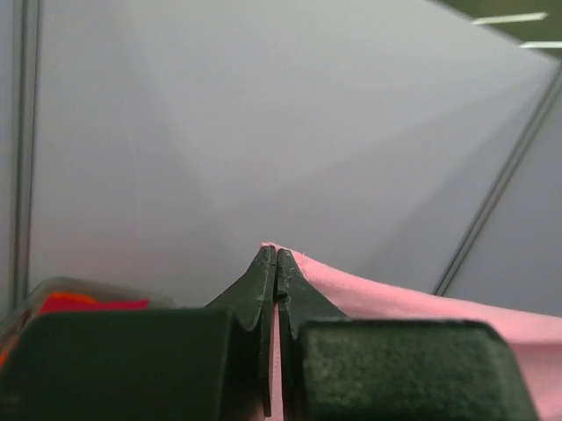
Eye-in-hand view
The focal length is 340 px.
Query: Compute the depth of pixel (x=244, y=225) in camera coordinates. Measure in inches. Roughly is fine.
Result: 34 in
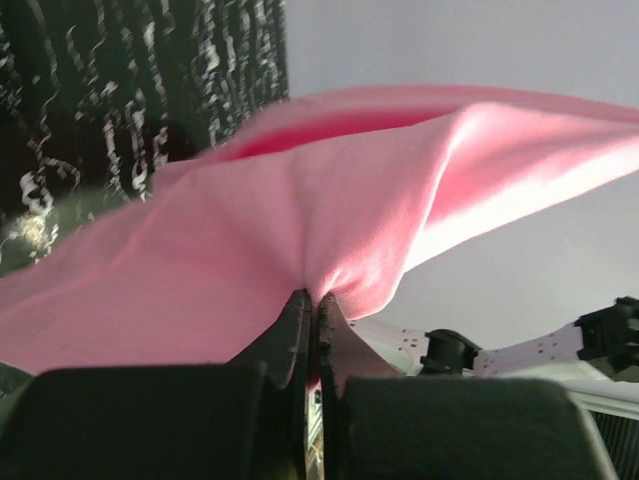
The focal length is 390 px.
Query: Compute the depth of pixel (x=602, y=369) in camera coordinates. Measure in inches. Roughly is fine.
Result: 19 in
